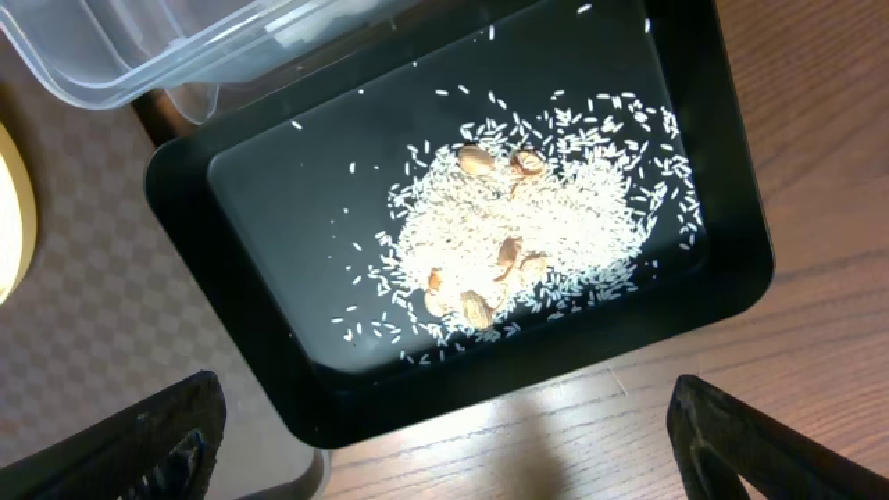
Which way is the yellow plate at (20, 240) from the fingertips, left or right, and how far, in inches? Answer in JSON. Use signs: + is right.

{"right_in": -9.6}

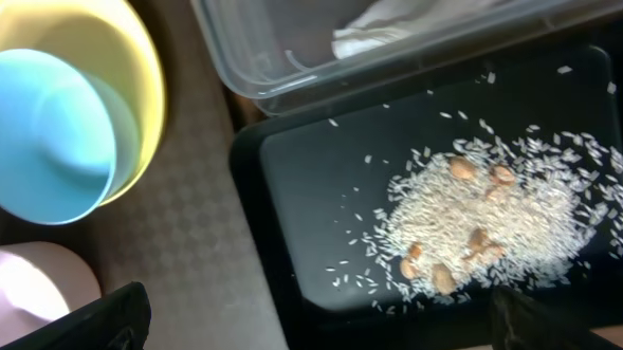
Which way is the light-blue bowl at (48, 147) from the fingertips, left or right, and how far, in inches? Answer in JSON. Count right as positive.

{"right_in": -8.7}

